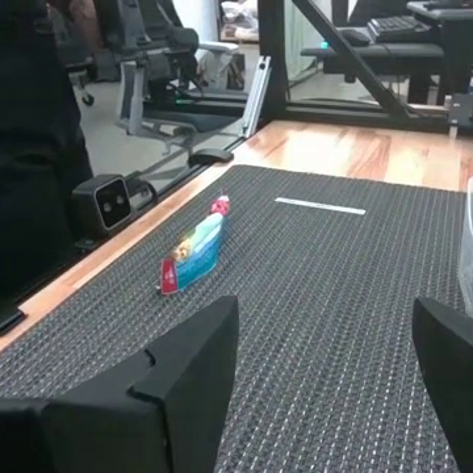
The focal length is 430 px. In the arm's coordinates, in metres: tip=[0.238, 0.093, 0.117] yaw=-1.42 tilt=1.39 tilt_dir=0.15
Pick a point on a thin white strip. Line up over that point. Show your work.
Thin white strip: at (280, 199)
Spot straight below the gripper: below the picture
Error right in the picture: about -0.018 m
Error up in the picture: about 0.362 m
Picture right, in the arm's axes = (cos(yaw), sin(yaw)) = (cos(-1.42), sin(-1.42)) = (0.150, -0.989)
Picture up, in the arm's axes = (-sin(yaw), cos(yaw)) = (0.989, 0.150)
Move = error right * picture right + error up * picture up = -0.018 * (0.150, -0.989) + 0.362 * (0.989, 0.150) = (0.355, 0.072) m
Goal = tip + move = (0.238, 0.093) + (0.355, 0.072) = (0.593, 0.165) m
Distance to move = sqrt(0.355^2 + 0.072^2) = 0.362 m
Lined up before the move (within 0.02 m)? 0.362 >= 0.02, so no
